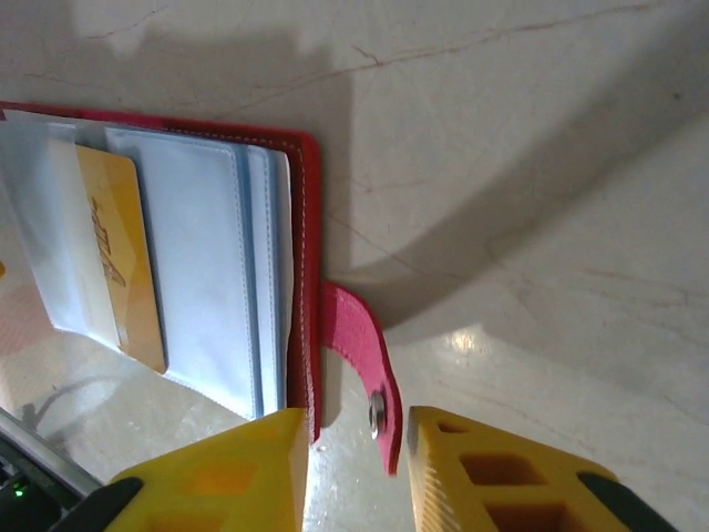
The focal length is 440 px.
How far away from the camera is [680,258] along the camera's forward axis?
82 millimetres

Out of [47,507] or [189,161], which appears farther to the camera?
[47,507]

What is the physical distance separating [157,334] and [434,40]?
0.138 m

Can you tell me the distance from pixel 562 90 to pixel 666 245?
36 millimetres

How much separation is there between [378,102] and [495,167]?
0.102 ft

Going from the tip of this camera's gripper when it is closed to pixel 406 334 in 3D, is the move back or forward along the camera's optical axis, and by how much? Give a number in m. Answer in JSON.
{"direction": "forward", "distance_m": 0.027}

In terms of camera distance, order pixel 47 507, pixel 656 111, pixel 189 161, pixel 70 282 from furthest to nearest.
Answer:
pixel 47 507 > pixel 70 282 > pixel 189 161 > pixel 656 111

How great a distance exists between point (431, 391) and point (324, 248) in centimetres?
5.0

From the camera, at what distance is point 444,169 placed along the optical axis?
9.9 cm

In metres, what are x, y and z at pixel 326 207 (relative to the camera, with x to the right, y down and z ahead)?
(-0.006, -0.016, 0.119)

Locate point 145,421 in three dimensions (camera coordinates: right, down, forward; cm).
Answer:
(-10.4, 7.9, 22.1)

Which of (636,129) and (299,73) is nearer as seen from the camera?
(636,129)

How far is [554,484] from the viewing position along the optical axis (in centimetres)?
6.0

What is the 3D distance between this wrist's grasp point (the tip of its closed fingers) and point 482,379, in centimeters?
3.9

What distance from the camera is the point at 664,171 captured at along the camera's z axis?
0.079m

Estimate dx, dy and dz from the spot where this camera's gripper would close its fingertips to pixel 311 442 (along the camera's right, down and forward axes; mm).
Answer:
(-15, 28, 62)

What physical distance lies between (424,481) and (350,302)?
5.7 cm

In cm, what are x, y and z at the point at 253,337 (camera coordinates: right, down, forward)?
(-3.0, 2.2, 13.5)

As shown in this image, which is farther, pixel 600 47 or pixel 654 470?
pixel 654 470

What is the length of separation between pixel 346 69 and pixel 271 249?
1.93 inches

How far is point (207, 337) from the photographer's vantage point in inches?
5.89

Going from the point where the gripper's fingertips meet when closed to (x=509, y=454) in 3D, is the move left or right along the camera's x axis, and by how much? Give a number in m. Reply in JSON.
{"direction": "right", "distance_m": 0.024}

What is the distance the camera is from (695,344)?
8.5cm

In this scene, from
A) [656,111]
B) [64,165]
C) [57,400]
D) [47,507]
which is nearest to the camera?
[656,111]

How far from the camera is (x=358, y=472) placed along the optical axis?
0.151 metres

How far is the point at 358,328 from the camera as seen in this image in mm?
122

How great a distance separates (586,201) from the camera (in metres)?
0.087
